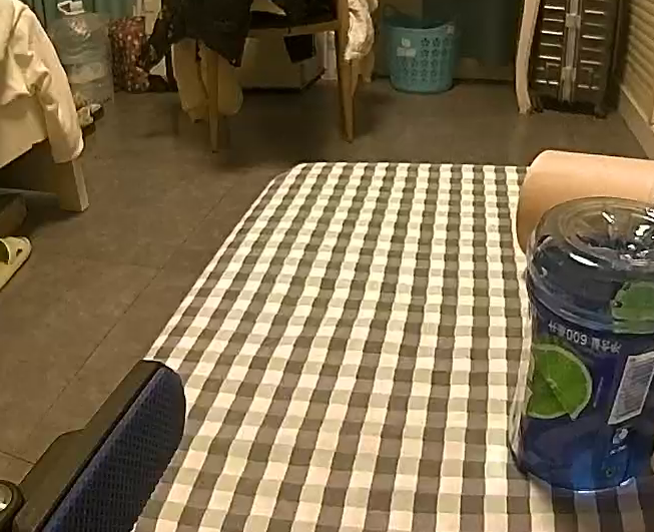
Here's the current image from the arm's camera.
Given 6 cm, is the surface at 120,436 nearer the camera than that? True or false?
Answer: False.
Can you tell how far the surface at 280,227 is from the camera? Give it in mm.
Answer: Close to 454 mm.
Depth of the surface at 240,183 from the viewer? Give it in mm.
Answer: Close to 1802 mm.
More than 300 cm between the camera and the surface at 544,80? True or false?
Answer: False.
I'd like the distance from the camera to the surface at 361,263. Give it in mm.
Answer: About 409 mm.
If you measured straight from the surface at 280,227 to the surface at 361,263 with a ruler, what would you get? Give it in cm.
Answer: It comes to 7.7 cm.
